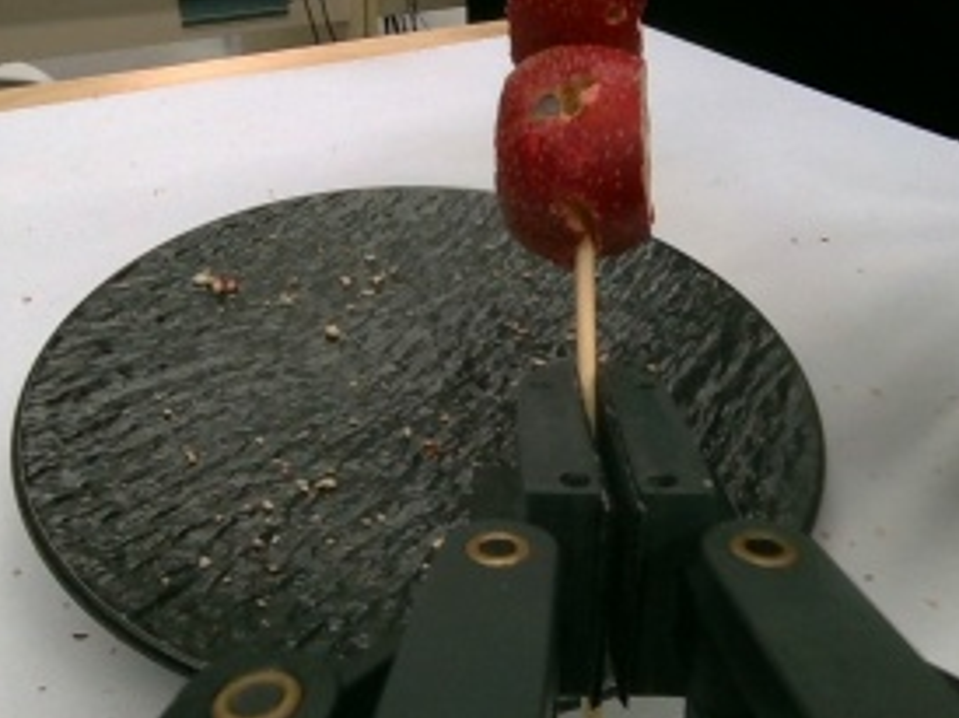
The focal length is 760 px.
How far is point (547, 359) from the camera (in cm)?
23.7
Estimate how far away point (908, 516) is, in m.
0.211
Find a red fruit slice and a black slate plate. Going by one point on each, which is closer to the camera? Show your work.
Red fruit slice: pixel (575, 5), depth ≈ 10.6 cm
Black slate plate: pixel (257, 429), depth ≈ 20.0 cm
Depths: 10.6 < 20.0
Answer: red fruit slice
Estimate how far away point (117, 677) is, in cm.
15.6
